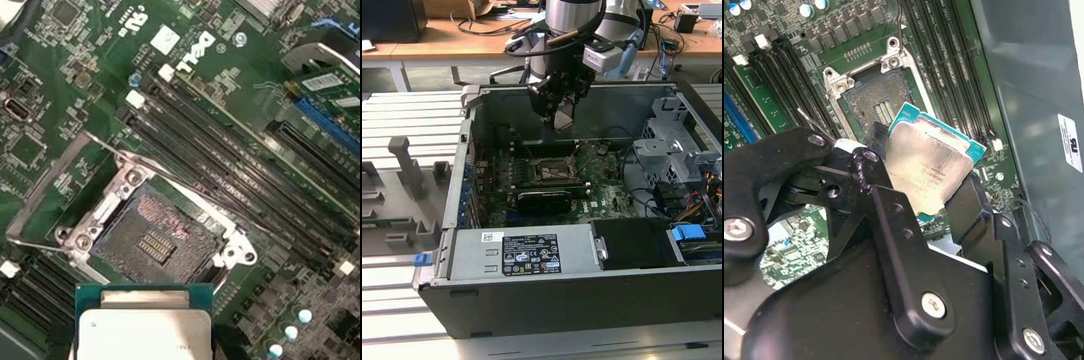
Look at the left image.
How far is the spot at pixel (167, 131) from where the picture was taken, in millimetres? 260
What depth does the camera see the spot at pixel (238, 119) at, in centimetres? 26.9
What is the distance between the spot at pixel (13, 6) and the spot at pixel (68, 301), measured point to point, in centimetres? 17.8
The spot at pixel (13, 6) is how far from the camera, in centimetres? 25.7
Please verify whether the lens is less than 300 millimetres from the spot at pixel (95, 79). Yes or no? yes
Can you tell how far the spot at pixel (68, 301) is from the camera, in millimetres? 265
